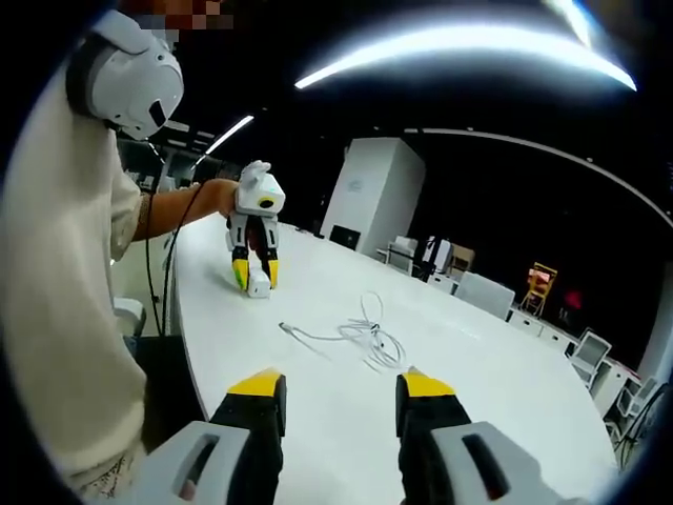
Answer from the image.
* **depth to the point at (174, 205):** 317 millimeters
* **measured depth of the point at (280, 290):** 406 millimeters
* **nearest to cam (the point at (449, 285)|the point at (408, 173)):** The point at (449, 285)
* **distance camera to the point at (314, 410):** 159 millimeters
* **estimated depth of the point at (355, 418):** 163 millimeters
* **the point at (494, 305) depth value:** 1275 millimeters
